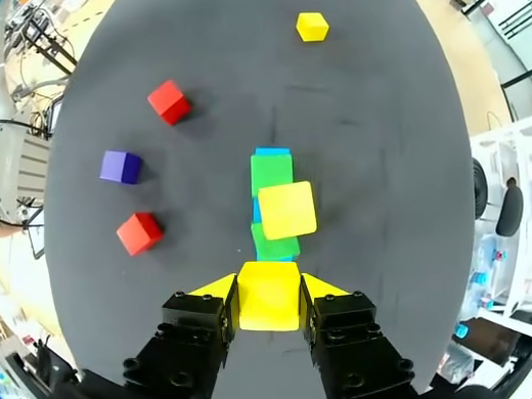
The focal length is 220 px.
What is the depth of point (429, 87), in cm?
24.8
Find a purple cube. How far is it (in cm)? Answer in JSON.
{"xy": [121, 165], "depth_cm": 16.6}
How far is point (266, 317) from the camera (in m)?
0.094
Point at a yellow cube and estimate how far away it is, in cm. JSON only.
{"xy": [286, 206], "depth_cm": 12.3}
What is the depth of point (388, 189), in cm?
22.8
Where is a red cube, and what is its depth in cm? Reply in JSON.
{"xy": [169, 102], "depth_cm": 17.4}
